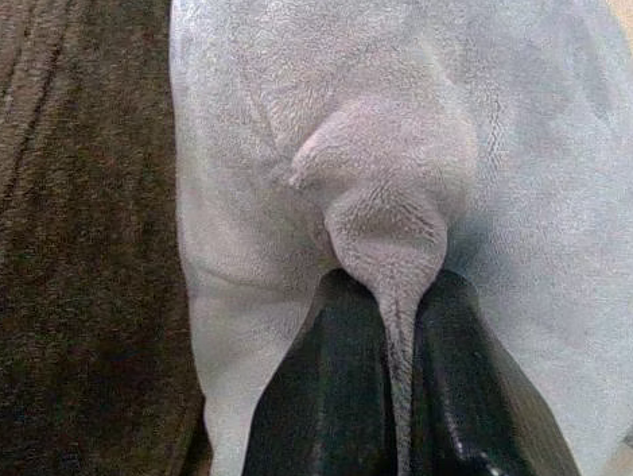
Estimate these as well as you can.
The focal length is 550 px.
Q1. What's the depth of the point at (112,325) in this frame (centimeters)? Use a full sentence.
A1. From the lens, the point at (112,325) is about 16.4 cm away.

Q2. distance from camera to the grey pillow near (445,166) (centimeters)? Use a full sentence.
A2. Looking through the camera, the grey pillow near (445,166) is about 8.4 cm away.

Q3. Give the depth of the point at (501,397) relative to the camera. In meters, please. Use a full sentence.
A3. The point at (501,397) lies at roughly 0.062 m from the camera.

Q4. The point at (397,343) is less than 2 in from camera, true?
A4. No.

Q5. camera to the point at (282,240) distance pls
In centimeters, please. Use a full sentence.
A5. The depth of the point at (282,240) is 10.3 cm.

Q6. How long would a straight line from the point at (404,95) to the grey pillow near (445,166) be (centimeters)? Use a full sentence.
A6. The grey pillow near (445,166) lies at a distance from the point at (404,95) of about 1.5 cm.

